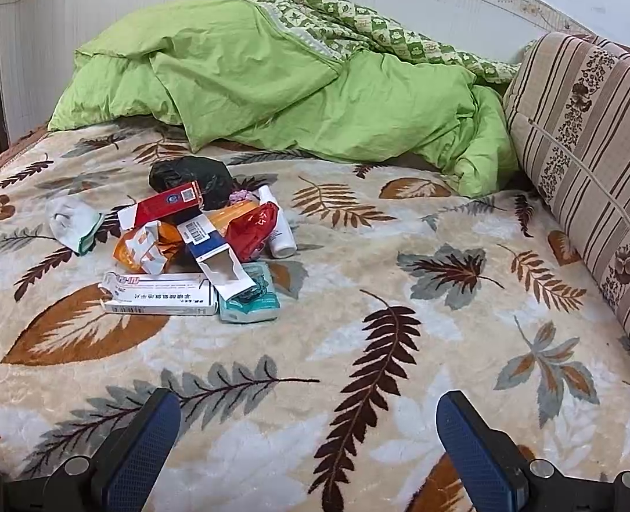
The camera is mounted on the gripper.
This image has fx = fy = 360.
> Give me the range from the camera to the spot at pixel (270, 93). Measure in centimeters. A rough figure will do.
65 centimeters
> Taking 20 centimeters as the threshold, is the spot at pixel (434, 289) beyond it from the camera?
yes
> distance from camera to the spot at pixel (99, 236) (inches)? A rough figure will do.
16 inches
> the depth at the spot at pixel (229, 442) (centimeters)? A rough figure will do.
23 centimeters
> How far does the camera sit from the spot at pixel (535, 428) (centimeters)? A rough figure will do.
26 centimeters
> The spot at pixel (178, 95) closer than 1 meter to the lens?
yes
